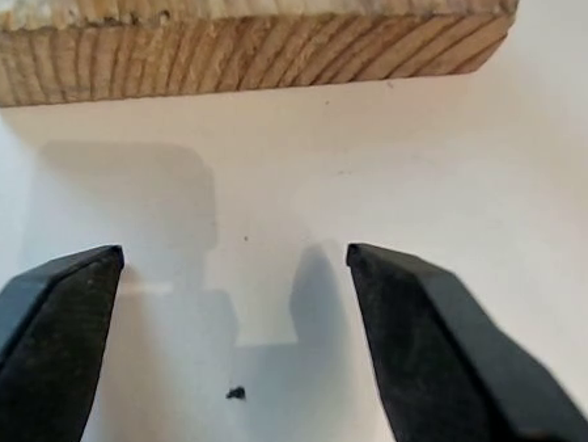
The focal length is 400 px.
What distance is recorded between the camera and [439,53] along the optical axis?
142mm

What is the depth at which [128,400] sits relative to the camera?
9.1 centimetres

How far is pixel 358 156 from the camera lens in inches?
5.19

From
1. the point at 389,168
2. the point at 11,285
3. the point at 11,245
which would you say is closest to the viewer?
the point at 11,285

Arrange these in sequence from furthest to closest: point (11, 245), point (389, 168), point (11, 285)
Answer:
point (389, 168) → point (11, 245) → point (11, 285)

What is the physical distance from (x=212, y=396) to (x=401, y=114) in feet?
0.355

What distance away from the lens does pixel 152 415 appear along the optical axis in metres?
0.091

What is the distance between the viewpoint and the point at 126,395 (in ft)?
0.300

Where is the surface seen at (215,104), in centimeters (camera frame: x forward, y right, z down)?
(12.7, -2.5, -3.7)

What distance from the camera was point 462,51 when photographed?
0.144 m

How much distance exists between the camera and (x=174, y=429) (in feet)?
0.299

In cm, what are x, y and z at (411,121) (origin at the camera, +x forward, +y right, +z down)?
(14.3, 4.0, -3.4)

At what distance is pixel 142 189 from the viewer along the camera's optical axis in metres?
0.111

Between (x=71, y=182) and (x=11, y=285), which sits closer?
(x=11, y=285)

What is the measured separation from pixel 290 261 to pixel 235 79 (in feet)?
0.198

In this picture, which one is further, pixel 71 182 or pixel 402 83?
pixel 402 83

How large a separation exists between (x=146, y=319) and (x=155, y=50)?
7.3cm

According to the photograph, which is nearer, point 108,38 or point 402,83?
point 108,38

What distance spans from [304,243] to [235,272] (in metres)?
0.022

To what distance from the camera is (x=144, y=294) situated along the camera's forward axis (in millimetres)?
101

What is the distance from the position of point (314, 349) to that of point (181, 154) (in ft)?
0.224

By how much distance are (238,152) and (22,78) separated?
63mm

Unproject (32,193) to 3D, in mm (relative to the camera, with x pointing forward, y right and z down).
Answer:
(103, -72, -8)
